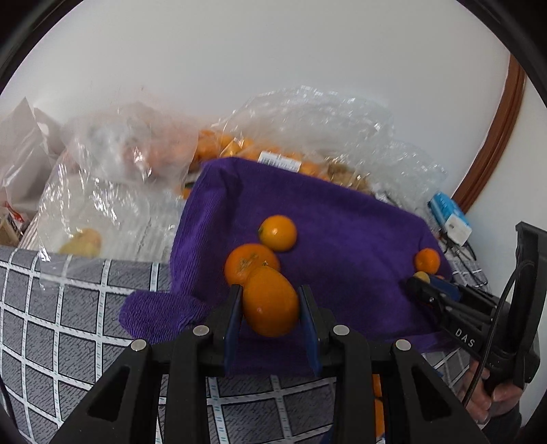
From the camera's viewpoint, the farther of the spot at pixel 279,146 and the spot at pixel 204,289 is the spot at pixel 279,146.
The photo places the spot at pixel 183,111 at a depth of 28.8cm.
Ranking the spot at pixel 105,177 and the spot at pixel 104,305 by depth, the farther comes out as the spot at pixel 105,177.
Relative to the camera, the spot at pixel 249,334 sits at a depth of 13.4cm.
